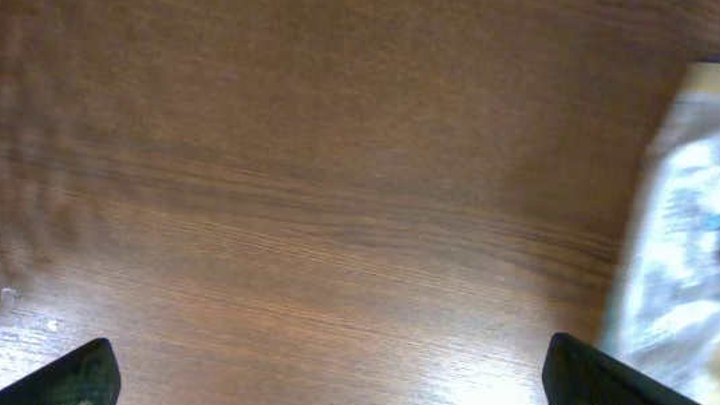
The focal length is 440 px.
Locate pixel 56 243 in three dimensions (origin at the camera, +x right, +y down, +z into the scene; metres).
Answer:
(-0.207, 0.028, 0.282)

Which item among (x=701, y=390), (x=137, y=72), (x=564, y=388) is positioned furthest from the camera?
(x=701, y=390)

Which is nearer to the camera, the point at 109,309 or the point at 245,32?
the point at 245,32

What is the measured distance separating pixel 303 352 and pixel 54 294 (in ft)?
0.588

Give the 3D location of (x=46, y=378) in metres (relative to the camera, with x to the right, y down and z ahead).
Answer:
(-0.054, 0.030, 0.070)

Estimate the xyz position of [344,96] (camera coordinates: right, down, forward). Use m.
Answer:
(-0.010, -0.067, 0.277)

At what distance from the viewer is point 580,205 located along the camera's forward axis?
302 millimetres

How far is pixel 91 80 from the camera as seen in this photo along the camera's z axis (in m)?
0.264

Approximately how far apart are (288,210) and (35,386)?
223 millimetres

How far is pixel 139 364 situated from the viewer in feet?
0.993

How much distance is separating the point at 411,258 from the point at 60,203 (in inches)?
9.41

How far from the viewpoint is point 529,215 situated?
0.301 meters

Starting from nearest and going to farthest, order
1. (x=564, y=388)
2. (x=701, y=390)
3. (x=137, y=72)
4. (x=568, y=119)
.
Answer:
(x=564, y=388) < (x=137, y=72) < (x=568, y=119) < (x=701, y=390)

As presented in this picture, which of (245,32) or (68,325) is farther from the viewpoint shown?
(68,325)

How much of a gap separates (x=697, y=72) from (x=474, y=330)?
0.730ft

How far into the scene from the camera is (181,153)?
27.7 centimetres

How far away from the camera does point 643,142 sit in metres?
0.296

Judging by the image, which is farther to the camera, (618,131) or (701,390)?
(701,390)

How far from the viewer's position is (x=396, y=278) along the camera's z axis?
0.303 metres

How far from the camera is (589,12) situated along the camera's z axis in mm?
278

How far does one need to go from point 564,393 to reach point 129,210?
276 mm

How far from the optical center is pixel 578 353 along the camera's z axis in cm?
8.6

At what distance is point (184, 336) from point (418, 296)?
16.8 centimetres
